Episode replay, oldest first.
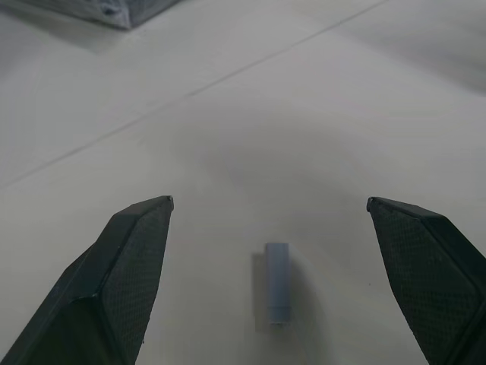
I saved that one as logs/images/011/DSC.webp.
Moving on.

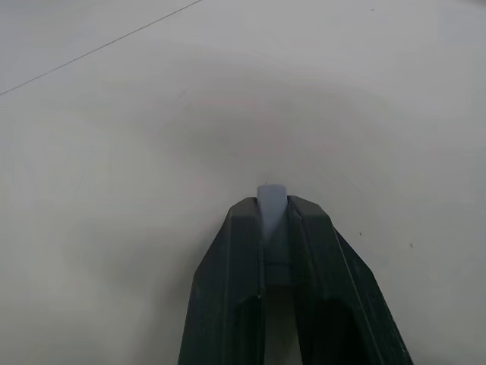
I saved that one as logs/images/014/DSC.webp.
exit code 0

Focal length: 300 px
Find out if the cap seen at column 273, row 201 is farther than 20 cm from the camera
No.
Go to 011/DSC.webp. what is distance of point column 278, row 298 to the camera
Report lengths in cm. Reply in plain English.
The camera's distance to point column 278, row 298 comes out to 11.6 cm.
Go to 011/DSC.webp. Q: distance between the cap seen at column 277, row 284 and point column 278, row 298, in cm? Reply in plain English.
The distance from the cap seen at column 277, row 284 to point column 278, row 298 is 0.6 cm.
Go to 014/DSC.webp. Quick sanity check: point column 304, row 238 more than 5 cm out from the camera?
Yes.
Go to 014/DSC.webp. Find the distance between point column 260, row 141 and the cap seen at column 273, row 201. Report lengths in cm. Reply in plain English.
distance from point column 260, row 141 to the cap seen at column 273, row 201 is roughly 4.0 cm
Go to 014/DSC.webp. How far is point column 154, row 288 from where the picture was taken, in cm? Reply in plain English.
The camera sees point column 154, row 288 at a depth of 8.9 cm.
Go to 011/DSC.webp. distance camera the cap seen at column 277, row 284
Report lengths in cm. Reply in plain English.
Along the camera's viewing axis, the cap seen at column 277, row 284 is 12.0 cm out.
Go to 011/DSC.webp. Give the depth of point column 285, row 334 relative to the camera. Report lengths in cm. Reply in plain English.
The range from the camera to point column 285, row 334 is 11.4 cm.
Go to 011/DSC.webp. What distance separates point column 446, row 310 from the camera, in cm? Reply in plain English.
From where the picture was taken, point column 446, row 310 is about 6.4 cm away.
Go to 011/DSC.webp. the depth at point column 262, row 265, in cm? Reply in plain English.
In camera coordinates, point column 262, row 265 has a depth of 13.2 cm.
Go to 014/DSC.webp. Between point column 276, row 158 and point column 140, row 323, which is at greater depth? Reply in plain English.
As for point column 276, row 158 and point column 140, row 323, the farther away is point column 276, row 158.
